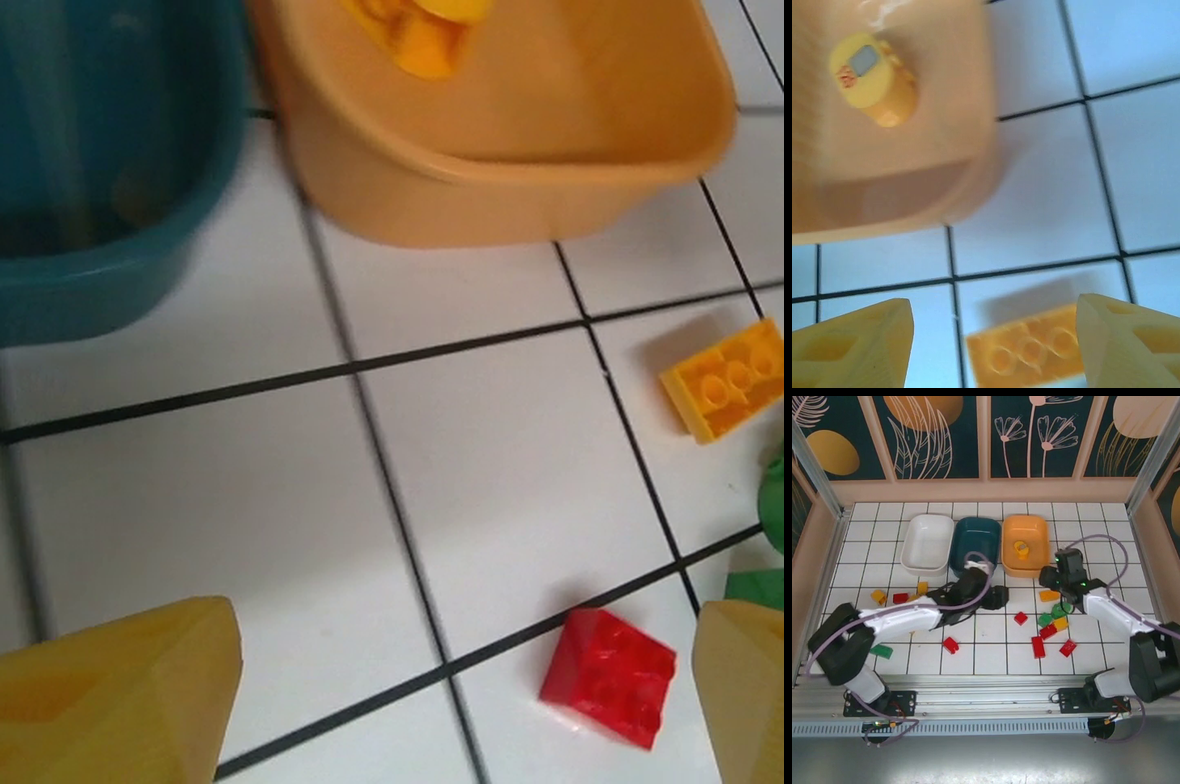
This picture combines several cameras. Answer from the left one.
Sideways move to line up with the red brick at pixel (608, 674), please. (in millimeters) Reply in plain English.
44 mm to the right, approximately.
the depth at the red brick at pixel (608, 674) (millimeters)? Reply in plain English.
About 196 mm from the camera.
